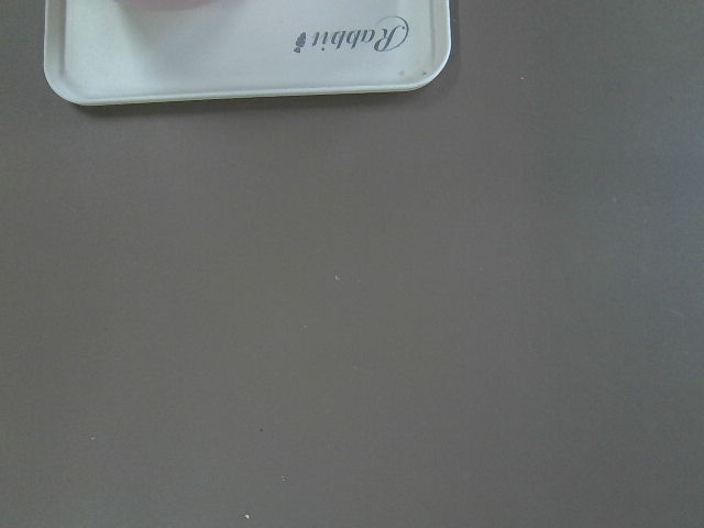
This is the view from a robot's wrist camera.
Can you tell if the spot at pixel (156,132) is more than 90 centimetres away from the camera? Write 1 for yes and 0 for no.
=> 0
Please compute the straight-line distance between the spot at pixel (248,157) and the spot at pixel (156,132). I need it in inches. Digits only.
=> 2.9
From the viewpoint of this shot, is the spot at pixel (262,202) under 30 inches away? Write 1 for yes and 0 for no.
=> 1
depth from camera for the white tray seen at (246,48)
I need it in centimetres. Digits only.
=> 39.0
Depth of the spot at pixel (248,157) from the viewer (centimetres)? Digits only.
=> 38.6
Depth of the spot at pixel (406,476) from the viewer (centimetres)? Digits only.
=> 36.2
